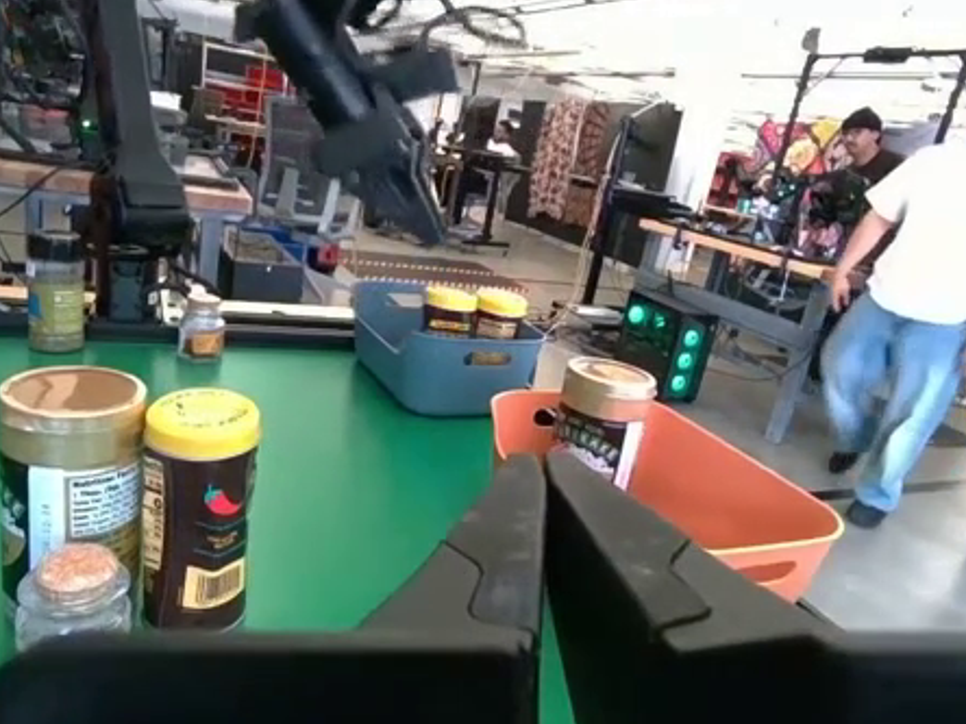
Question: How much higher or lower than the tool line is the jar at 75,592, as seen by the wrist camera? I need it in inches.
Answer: Jog 4.6 in down.

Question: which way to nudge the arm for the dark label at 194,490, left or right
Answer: Left, judging by the image.

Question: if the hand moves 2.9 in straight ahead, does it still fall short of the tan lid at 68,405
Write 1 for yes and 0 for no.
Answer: 1

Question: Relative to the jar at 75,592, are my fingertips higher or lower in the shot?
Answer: In the shot, the fingertips appear higher than the jar at 75,592.

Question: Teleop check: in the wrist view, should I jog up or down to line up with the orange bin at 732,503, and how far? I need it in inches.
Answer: I'd say 7.3 in down.

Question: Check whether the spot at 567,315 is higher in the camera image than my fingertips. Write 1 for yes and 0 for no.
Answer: 1.

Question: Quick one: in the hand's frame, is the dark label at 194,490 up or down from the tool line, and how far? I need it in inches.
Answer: Shift 3.9 in down.

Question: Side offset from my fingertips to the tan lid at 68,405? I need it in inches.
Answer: Estimate: 7.2 in to the left.

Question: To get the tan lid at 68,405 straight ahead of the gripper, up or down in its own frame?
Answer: It's down in the gripper's frame.

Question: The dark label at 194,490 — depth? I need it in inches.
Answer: I'd say 11.9 in.

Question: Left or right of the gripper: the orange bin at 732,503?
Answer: It's right for the orange bin at 732,503.

